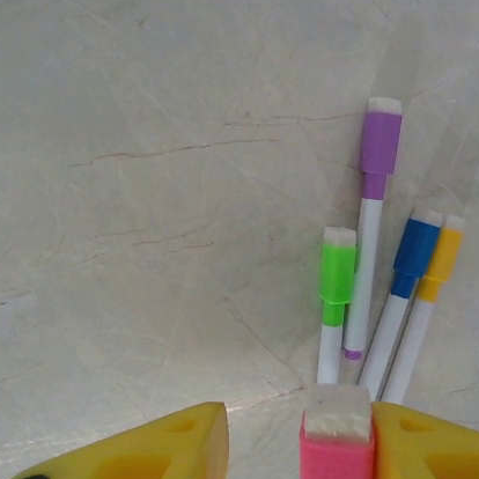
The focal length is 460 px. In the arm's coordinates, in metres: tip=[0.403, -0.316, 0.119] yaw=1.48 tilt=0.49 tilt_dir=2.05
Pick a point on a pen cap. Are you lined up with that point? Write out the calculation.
Pen cap: pixel (336, 462)
Spot straight below the gripper: (295, 426)
Gap right in the image ≈ 0.001 m
Gap up in the image ≈ 0.001 m
Image right, in the arm's axes = (cos(yaw), sin(yaw)) = (cos(1.48), sin(1.48)) = (0.091, 0.996)
Image up, in the arm's axes = (-sin(yaw), cos(yaw)) = (-0.996, 0.091)
Move = gap right * image right + gap up * image up = 0.001 * (0.091, 0.996) + 0.001 * (-0.996, 0.091) = (-0.001, 0.001) m
New position = tip + move = (0.403, -0.316) + (-0.001, 0.001) = (0.402, -0.315) m
Length of the move = sqrt((-0.001)^2 + 0.001^2) = 0.001 m
Lined up (within 0.02 m)? 0.001 < 0.02, so yes
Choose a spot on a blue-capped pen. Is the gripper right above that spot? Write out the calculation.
Blue-capped pen: pixel (400, 306)
Spot straight below the gripper: (295, 426)
Gap right in the image ≈ 0.090 m
Gap up in the image ≈ -0.011 m (measured parallel to the ground, though from here the point appears above the landing spot)
Image right, in the arm's axes = (cos(yaw), sin(yaw)) = (cos(1.48), sin(1.48)) = (0.091, 0.996)
Image up, in the arm's axes = (-sin(yaw), cos(yaw)) = (-0.996, 0.091)
Move = gap right * image right + gap up * image up = 0.090 * (0.091, 0.996) + (-0.011) * (-0.996, 0.091) = (0.019, 0.089) m
New position = tip + move = (0.403, -0.316) + (0.019, 0.089) = (0.422, -0.227) m
Length of the move = sqrt(0.019^2 + 0.089^2) = 0.091 m
Lined up (within 0.02 m)? 0.091 >= 0.02, so no
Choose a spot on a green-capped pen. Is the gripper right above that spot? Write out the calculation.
Green-capped pen: pixel (333, 306)
Spot straight below the gripper: (295, 426)
Gap right in the image ≈ 0.056 m
Gap up in the image ≈ -0.006 m (measured parallel to the ground, though from here the point appears above the landing spot)
Image right, in the arm's axes = (cos(yaw), sin(yaw)) = (cos(1.48), sin(1.48)) = (0.091, 0.996)
Image up, in the arm's axes = (-sin(yaw), cos(yaw)) = (-0.996, 0.091)
Move = gap right * image right + gap up * image up = 0.056 * (0.091, 0.996) + (-0.006) * (-0.996, 0.091) = (0.011, 0.055) m
New position = tip + move = (0.403, -0.316) + (0.011, 0.055) = (0.414, -0.261) m
Length of the move = sqrt(0.011^2 + 0.055^2) = 0.056 m
Lined up (within 0.02 m)? 0.056 >= 0.02, so no
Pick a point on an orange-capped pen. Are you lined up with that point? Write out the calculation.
Orange-capped pen: pixel (426, 311)
Spot straight below the gripper: (295, 426)
Gap right in the image ≈ 0.105 m
Gap up in the image ≈ -0.016 m (measured parallel to the ground, though from here the point appears above the landing spot)
Image right, in the arm's axes = (cos(yaw), sin(yaw)) = (cos(1.48), sin(1.48)) = (0.091, 0.996)
Image up, in the arm's axes = (-sin(yaw), cos(yaw)) = (-0.996, 0.091)
Move = gap right * image right + gap up * image up = 0.105 * (0.091, 0.996) + (-0.016) * (-0.996, 0.091) = (0.025, 0.103) m
New position = tip + move = (0.403, -0.316) + (0.025, 0.103) = (0.428, -0.213) m
Length of the move = sqrt(0.025^2 + 0.103^2) = 0.106 m
Lined up (within 0.02 m)? 0.106 >= 0.02, so no
